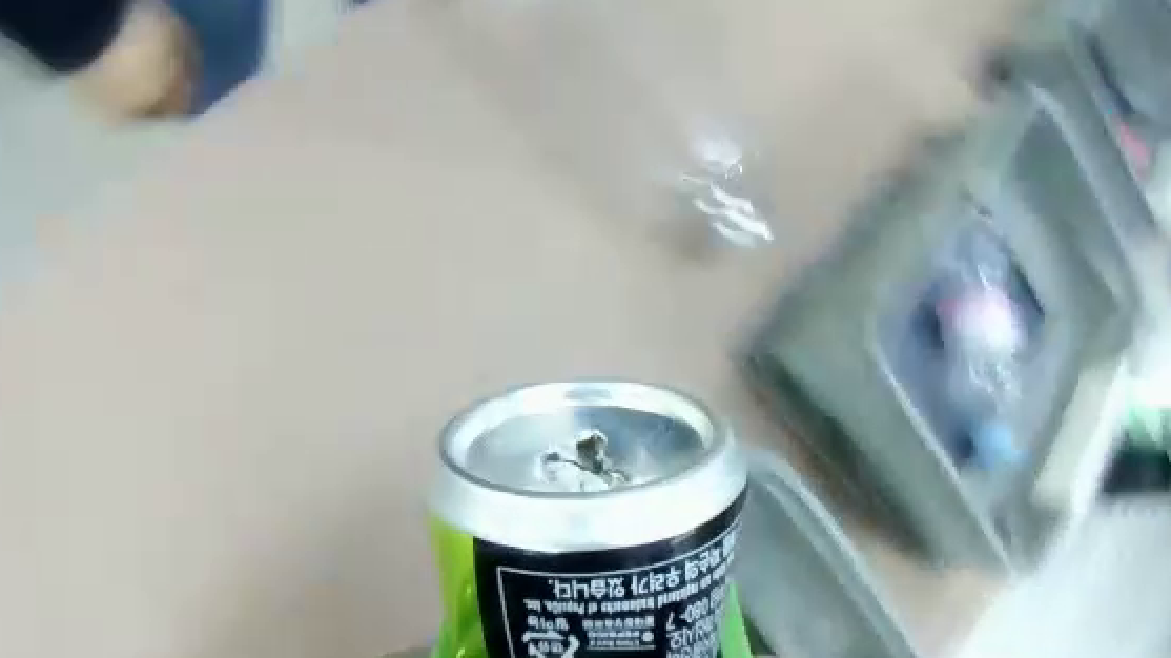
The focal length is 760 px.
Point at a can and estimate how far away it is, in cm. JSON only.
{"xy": [589, 499], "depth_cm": 10.0}
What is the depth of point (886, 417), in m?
0.369
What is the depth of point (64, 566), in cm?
34.9
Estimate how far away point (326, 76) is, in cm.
39.6
